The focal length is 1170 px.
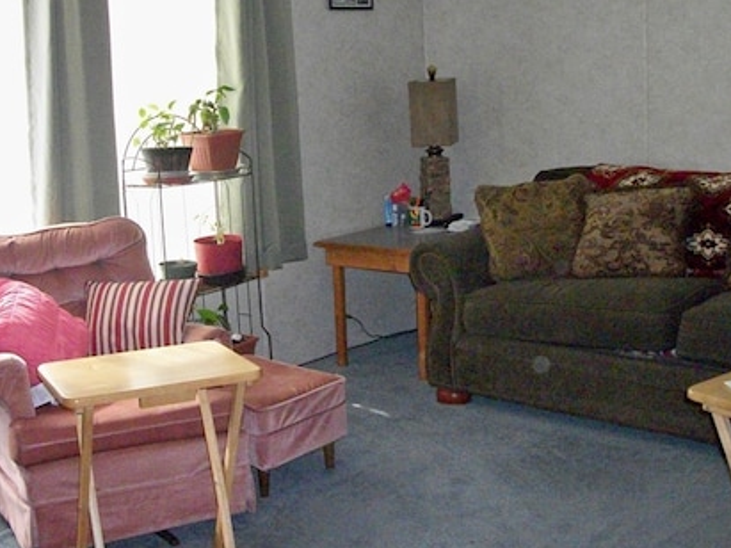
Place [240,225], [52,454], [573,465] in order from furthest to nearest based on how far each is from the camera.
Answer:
[240,225] → [573,465] → [52,454]

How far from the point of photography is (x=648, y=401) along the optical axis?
4283 millimetres

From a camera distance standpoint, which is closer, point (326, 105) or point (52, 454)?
point (52, 454)

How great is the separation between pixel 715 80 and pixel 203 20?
224 centimetres

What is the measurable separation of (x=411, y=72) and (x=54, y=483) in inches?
130

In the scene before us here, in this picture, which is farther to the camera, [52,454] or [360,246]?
[360,246]

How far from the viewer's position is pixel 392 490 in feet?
13.1

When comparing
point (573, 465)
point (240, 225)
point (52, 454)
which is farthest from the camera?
point (240, 225)

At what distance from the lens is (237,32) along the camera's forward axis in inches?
192

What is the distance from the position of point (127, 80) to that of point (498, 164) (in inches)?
81.3

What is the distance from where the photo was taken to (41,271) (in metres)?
3.96

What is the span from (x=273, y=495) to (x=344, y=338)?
1.62 meters

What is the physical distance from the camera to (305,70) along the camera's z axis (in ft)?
17.8

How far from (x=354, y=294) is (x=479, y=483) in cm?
198

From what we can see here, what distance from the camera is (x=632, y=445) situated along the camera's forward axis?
431 centimetres

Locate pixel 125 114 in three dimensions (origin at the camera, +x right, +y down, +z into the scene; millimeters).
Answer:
(-971, -643, 4668)

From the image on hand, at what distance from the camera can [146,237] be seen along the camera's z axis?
459 centimetres

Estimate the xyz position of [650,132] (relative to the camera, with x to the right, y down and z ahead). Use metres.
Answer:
(1.30, -0.65, 5.36)

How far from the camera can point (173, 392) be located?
2.99m

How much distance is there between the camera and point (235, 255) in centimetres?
464

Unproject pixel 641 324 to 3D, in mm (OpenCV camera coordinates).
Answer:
(993, 181, 4268)

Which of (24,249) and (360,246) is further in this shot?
(360,246)

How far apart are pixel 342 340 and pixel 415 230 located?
25.0 inches
